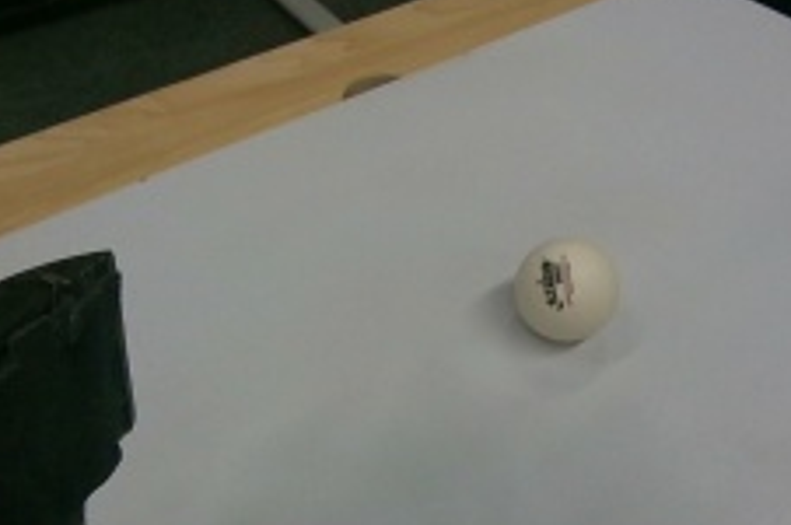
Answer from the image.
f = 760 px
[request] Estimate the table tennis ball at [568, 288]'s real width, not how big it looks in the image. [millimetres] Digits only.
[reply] 38
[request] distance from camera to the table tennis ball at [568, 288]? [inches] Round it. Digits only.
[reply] 11
